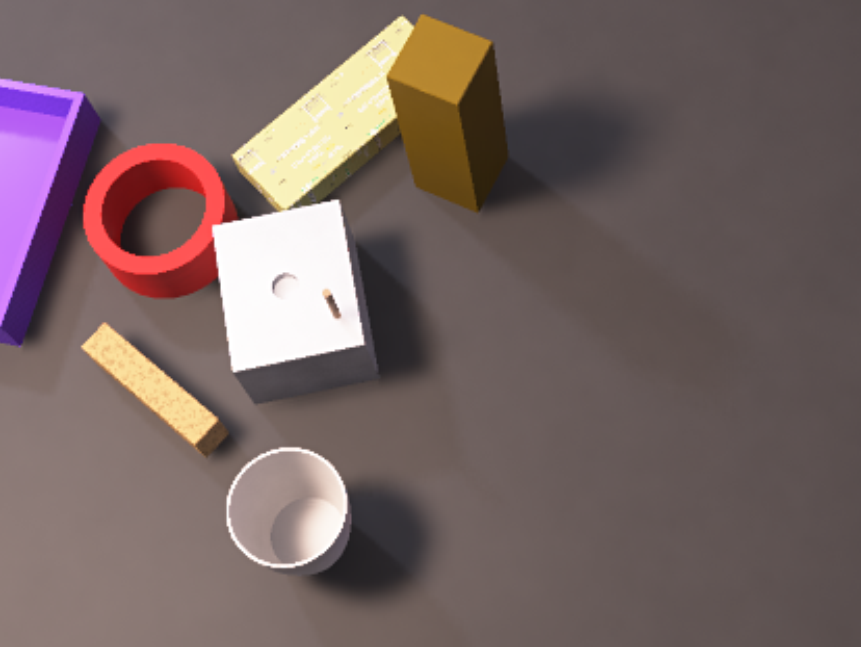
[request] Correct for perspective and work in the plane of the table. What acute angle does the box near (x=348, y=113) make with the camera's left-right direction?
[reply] Around 42°.
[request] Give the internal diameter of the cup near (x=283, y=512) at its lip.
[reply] Around 73mm.
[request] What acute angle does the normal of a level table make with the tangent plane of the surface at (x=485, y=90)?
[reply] Around 0°.
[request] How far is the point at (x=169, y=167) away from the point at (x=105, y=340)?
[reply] Around 136mm.
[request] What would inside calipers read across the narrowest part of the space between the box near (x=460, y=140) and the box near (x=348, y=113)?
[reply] Around 23mm.
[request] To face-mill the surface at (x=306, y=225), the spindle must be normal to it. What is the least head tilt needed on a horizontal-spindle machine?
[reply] Around 90°.
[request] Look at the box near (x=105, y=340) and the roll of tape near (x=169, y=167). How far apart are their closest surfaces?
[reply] Around 36mm.
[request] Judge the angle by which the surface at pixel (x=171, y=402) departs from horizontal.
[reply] Around 1°.
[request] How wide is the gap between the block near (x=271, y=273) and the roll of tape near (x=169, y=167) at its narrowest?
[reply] Around 5mm.
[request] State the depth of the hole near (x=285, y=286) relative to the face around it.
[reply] Around 9mm.
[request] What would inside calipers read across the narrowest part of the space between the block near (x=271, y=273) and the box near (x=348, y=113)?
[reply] Around 22mm.
